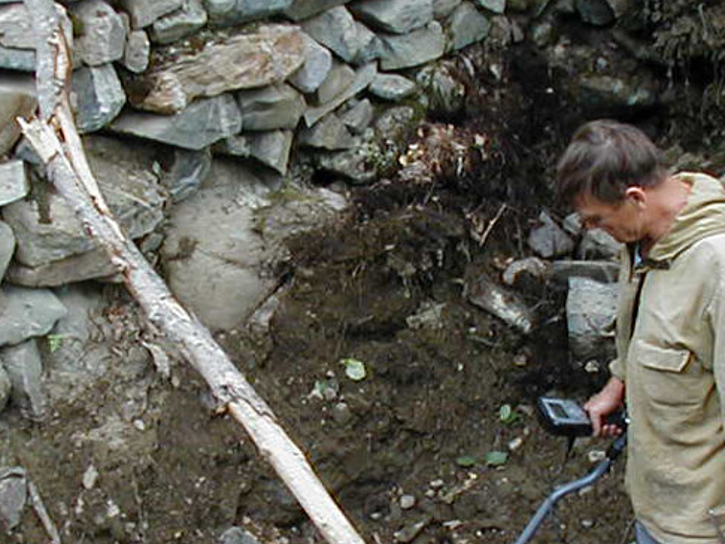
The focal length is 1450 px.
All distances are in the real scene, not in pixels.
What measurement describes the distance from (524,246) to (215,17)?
1437mm

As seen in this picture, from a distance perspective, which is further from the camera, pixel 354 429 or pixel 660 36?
pixel 660 36

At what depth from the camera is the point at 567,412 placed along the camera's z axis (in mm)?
3816

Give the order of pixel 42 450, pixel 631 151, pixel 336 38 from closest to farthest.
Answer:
pixel 631 151 < pixel 42 450 < pixel 336 38

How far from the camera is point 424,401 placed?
194 inches

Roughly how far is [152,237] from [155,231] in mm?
27

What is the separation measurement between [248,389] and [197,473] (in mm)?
1243

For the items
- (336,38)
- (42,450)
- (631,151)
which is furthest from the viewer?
(336,38)

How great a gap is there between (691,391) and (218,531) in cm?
171

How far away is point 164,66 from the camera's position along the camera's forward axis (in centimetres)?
469

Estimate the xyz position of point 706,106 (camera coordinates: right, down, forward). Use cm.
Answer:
(136, -65, 580)

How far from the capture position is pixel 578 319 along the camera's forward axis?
507 cm

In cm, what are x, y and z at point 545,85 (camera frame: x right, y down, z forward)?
(73, -74, 587)

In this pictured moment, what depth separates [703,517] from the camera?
3.39 metres

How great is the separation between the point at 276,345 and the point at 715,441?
1872 mm

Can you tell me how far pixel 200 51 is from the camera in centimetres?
476

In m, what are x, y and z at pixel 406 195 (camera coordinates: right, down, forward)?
(0.16, -0.27, 5.27)

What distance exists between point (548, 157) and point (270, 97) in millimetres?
1267

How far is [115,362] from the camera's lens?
4.61 meters

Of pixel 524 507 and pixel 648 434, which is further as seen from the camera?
pixel 524 507

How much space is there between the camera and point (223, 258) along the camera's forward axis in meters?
4.90

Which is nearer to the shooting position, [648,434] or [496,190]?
[648,434]

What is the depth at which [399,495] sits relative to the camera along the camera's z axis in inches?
186
